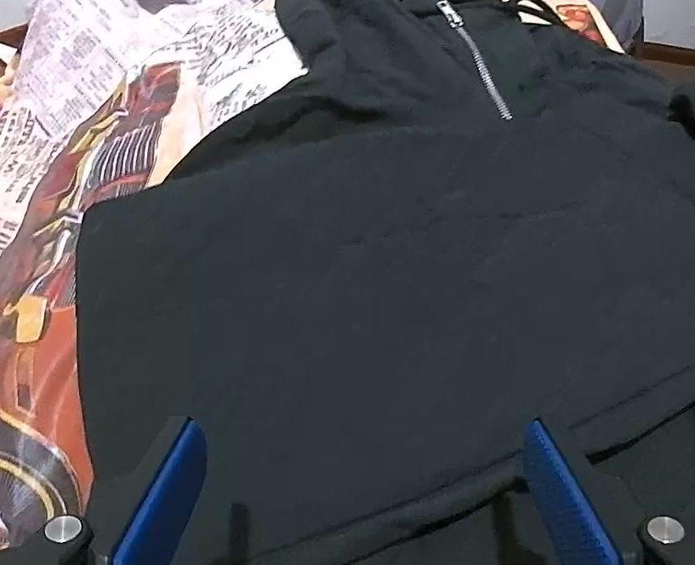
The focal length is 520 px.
**Depth of the spot at x=15, y=160 from the viewer? Tell me briefly.**
Looks like 396 mm.

**depth check: the spot at x=30, y=141 beyond the spot at x=357, y=286?**
yes

**Could you estimate how far the spot at x=382, y=545 is from the camera? Answer in a sentence.**
Its depth is about 150 mm.

**what depth is the spot at x=28, y=416 at
Answer in a sentence.**
I'd estimate 251 mm.

**How far from the spot at x=30, y=141 is the spot at x=344, y=556? Answer in a sentence.**
It comes to 456 mm.

**Can you see whether the spot at x=534, y=355 or the spot at x=344, y=556 is farther from the camera? Answer in a sentence.**
The farther one is the spot at x=534, y=355.

